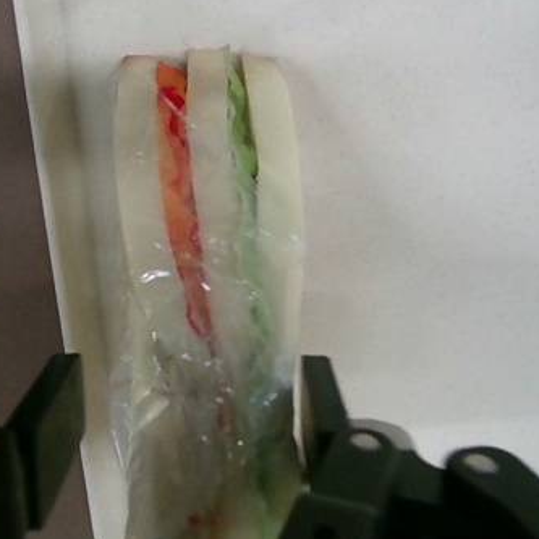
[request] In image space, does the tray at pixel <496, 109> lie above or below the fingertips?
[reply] above
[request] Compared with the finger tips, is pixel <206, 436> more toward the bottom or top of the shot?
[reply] bottom
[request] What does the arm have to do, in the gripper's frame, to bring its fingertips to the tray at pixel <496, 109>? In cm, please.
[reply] 9.3 centimeters right, 6.9 centimeters up and 4.5 centimeters forward
